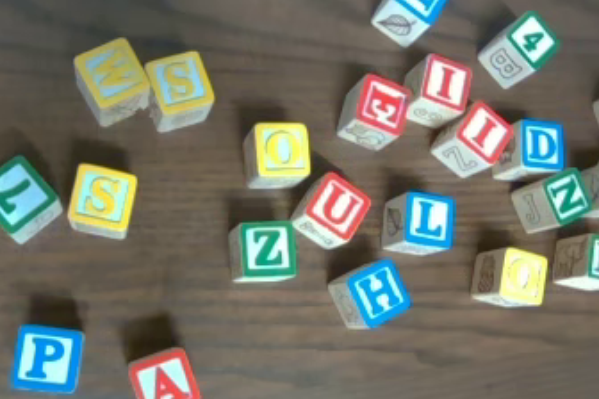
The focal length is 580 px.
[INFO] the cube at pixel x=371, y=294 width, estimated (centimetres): 3.9
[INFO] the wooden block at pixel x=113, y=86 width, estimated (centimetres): 3.3
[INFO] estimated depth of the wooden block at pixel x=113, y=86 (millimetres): 300
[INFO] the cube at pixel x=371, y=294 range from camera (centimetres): 32.0
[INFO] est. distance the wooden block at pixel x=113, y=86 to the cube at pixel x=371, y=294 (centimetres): 17.7
